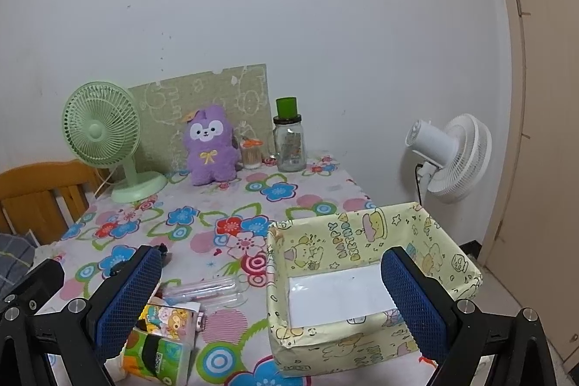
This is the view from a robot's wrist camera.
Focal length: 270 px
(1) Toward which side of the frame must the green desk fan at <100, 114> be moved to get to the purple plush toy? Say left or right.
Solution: Right
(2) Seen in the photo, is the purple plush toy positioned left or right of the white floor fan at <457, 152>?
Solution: Left
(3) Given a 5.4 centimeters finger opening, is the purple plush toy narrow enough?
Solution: No
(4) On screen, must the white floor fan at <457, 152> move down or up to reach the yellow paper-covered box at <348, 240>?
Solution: Down
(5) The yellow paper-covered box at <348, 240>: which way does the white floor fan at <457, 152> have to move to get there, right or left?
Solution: Left
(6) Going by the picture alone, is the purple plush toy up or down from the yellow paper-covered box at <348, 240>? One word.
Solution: Up
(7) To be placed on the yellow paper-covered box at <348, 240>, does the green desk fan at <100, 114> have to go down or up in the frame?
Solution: Down
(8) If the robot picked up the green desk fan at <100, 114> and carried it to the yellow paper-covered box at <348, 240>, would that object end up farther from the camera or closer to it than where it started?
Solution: Closer
